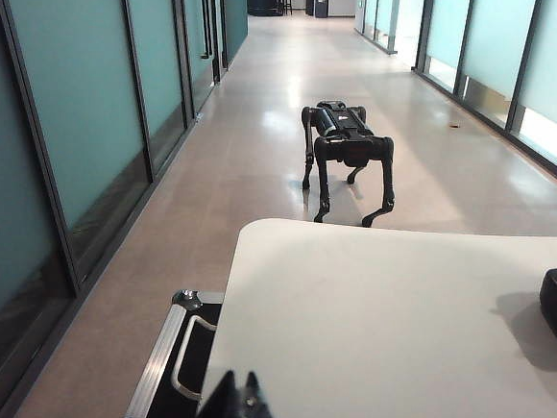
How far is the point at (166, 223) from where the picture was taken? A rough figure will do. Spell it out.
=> two hundred one centimetres
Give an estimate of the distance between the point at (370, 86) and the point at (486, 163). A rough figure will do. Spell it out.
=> two hundred six centimetres
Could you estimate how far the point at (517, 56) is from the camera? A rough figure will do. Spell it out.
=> two hundred ninety-one centimetres
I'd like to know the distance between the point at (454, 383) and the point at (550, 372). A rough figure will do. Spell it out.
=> nine centimetres
